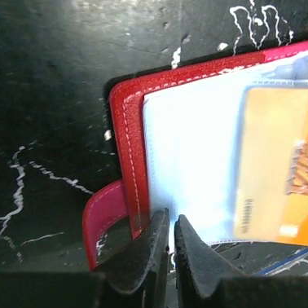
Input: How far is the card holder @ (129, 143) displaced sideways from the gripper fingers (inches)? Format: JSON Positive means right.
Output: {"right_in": -0.5}
